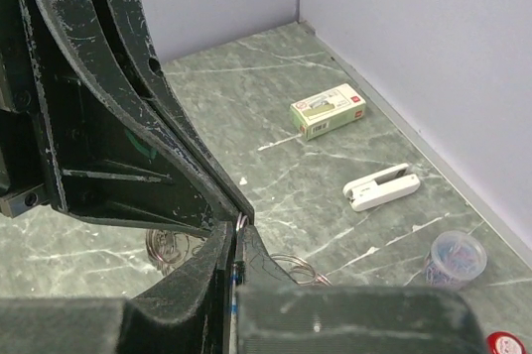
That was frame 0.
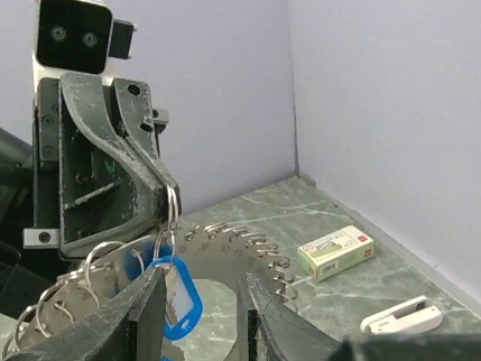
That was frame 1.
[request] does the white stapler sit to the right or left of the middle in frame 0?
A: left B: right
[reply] B
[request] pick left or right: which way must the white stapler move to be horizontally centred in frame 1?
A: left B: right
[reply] A
